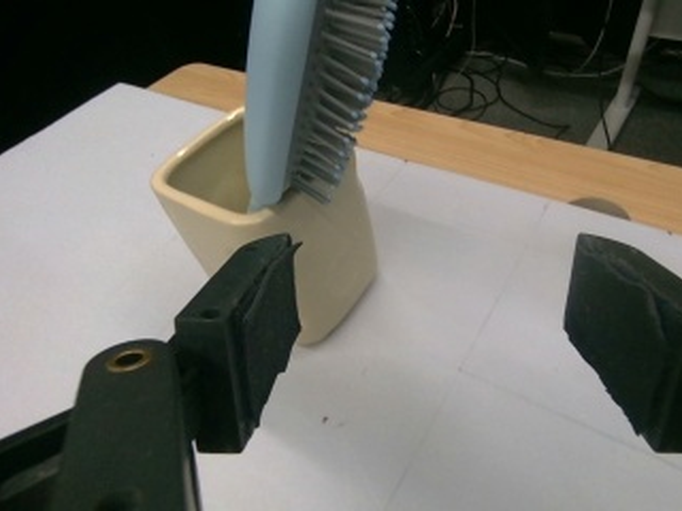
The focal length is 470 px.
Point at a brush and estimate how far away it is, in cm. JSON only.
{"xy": [318, 39], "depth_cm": 15.5}
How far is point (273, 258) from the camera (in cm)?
9.0
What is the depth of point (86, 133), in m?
0.478
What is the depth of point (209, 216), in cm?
20.0
